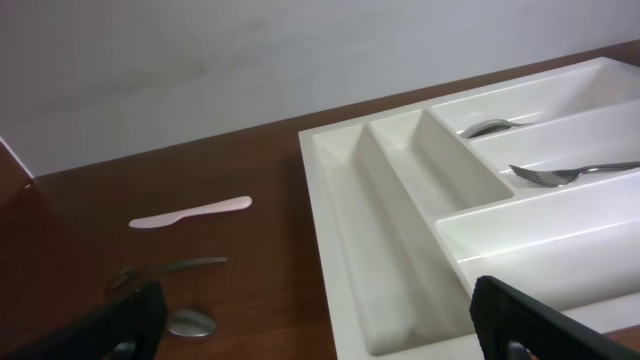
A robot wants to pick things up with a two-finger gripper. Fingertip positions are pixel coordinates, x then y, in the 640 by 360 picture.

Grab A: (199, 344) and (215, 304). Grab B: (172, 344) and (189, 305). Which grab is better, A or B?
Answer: B

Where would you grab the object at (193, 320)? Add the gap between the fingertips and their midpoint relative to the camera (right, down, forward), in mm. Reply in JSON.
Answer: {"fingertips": [[178, 352], [205, 301]], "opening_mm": 48, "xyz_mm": [-114, 128, 285]}

